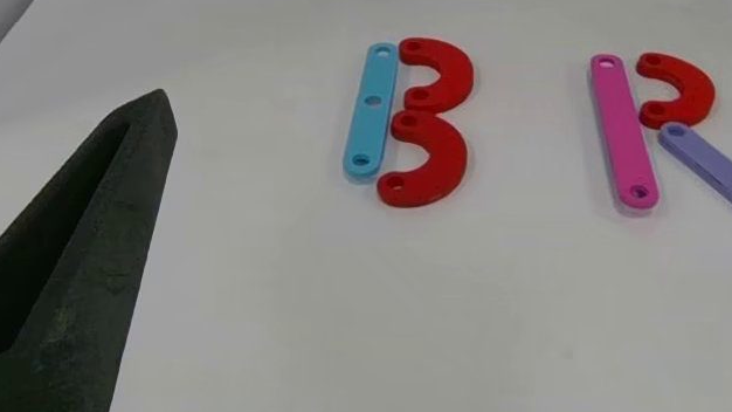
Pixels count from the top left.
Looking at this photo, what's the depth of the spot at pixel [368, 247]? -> 36.4 centimetres.
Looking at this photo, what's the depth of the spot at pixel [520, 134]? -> 41.0 centimetres.
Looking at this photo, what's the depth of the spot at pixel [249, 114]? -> 44.0 centimetres.
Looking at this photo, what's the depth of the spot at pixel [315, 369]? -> 32.2 centimetres.
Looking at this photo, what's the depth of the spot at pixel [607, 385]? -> 30.5 centimetres.
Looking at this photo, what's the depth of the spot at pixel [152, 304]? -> 35.2 centimetres.
